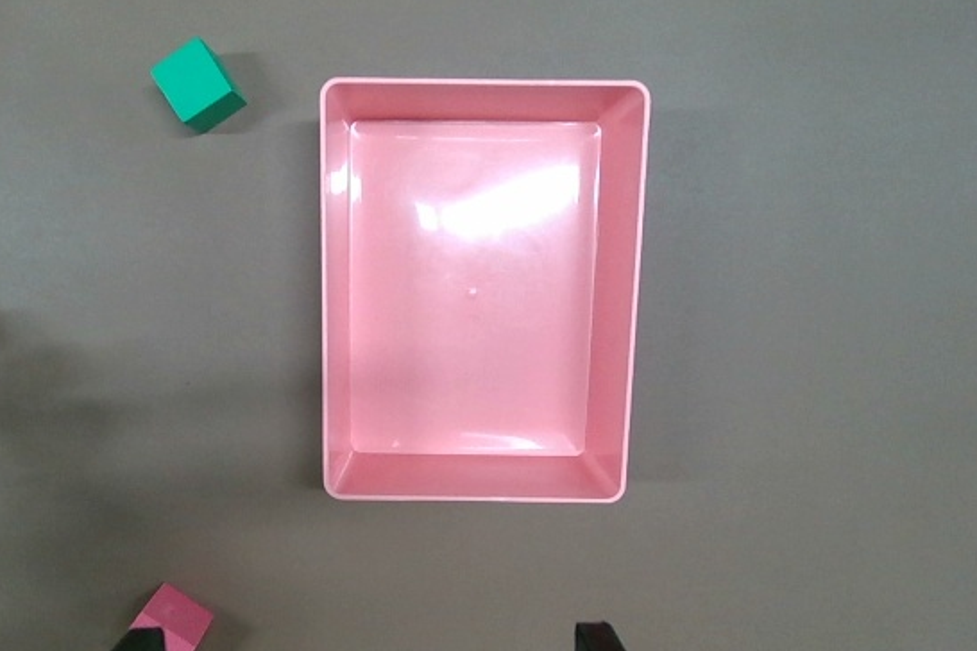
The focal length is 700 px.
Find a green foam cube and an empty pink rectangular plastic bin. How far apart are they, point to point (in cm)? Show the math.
Green foam cube: pixel (195, 84), depth ≈ 55.1 cm
Empty pink rectangular plastic bin: pixel (478, 290), depth ≈ 62.2 cm
Gap across the image ≈ 28.0 cm
Depth gap = 62.2 - 55.1 = 7.1 cm
Distance = sqrt(gap across the image^2 + depth gap^2) = sqrt(28.0^2 + 7.1^2) = 28.9 cm
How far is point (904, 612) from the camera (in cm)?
67.4
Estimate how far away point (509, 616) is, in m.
0.681
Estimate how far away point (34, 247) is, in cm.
62.1
